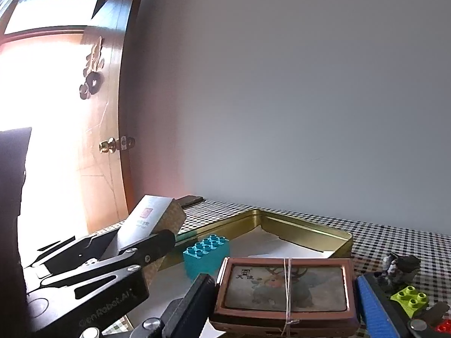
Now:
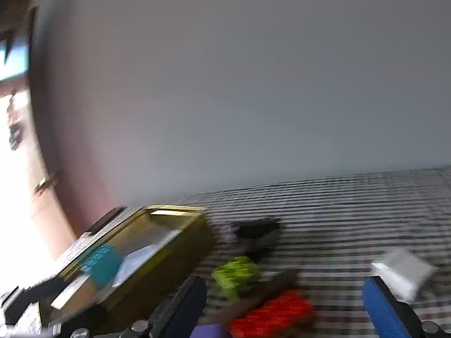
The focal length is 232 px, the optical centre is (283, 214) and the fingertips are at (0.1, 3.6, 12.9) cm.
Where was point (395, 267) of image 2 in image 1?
out of view
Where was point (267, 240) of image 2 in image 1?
[409, 276]
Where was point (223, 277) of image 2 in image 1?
[403, 301]
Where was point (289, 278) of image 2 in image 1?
[443, 310]
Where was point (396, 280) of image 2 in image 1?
out of view
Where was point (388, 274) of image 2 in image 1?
out of view
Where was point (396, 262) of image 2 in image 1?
out of view
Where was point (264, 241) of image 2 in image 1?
[407, 277]
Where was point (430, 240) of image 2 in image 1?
out of view
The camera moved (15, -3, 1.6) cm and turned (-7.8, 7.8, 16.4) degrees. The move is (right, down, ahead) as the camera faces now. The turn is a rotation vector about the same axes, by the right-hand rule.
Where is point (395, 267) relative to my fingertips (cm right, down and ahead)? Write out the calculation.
Same point in image 1: out of view, so can't triangulate
Depth ≈ 17.6 cm
Right of the camera ≈ 9.5 cm
Down from the camera ≈ 4.5 cm
Offset = (right, down, depth) − fingertips = (9.5, 4.5, 17.6) − (0.1, 3.6, 12.9) = (9.4, 0.9, 4.7) cm
Would closing now pinch that exact spot? no
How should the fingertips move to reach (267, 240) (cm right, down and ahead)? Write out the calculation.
Same point in image 1: (409, 276)
Lens distortion: too large to triangulate
Depth ≈ 25.8 cm
Right of the camera = (x − centre x) × depth ÷ focal length = (267 − 283) × 25.8 ÷ 232 = -1.8 cm
Down from the camera = (y − centre y) × depth ÷ focal length = (240 − 214) × 25.8 ÷ 232 = 2.9 cm
Offset = (right, down, depth) − fingertips = (-1.8, 2.9, 25.8) − (0.1, 3.6, 12.9) = (-1.9, -0.7, 12.9) cm
Would closing now pinch that exact spot? no
